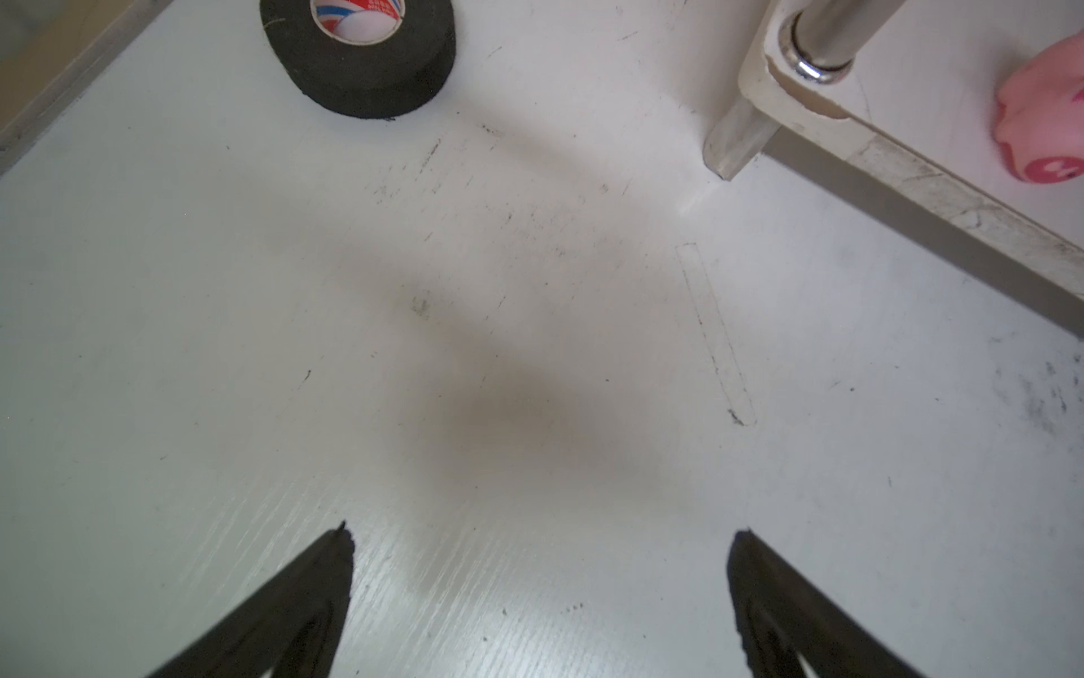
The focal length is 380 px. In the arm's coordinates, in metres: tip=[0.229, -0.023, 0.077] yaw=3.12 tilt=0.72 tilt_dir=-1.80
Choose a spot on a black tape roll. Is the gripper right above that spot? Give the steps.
Black tape roll: pixel (357, 59)
Spot straight below the gripper: (512, 503)
Error right in the picture ≈ -0.077 m
Error up in the picture ≈ 0.186 m
Picture right, in the arm's axes = (cos(yaw), sin(yaw)) = (cos(3.12), sin(3.12)) = (-1.000, 0.022)
Picture up, in the arm's axes = (-sin(yaw), cos(yaw)) = (-0.022, -1.000)
Move = error right · picture right + error up · picture up = -0.077 · (-1.000, 0.022) + 0.186 · (-0.022, -1.000) = (0.073, -0.188) m
Target = tip + move = (0.229, -0.023) + (0.073, -0.188) = (0.302, -0.211) m
Distance to move = √(0.073² + (-0.188)²) = 0.202 m
Lined up (within 0.02 m)? 0.202 ≥ 0.02, so no
